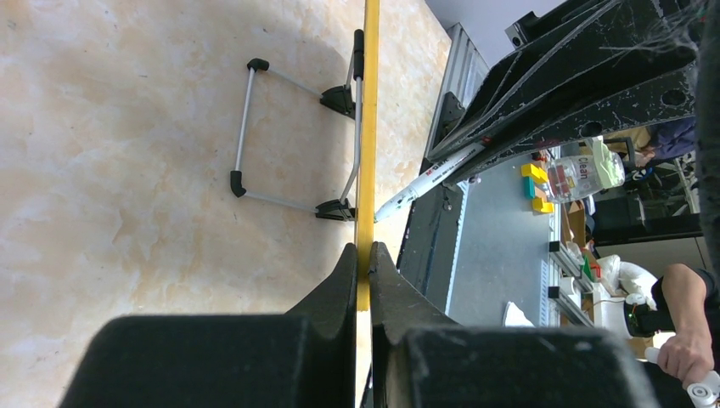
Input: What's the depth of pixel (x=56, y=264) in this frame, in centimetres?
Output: 25.1 cm
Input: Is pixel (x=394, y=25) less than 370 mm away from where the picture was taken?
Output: No
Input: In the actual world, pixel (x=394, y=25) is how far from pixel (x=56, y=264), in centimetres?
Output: 57.1 cm
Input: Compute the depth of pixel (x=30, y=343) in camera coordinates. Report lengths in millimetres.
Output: 235 mm
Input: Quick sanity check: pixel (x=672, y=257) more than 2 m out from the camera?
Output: Yes
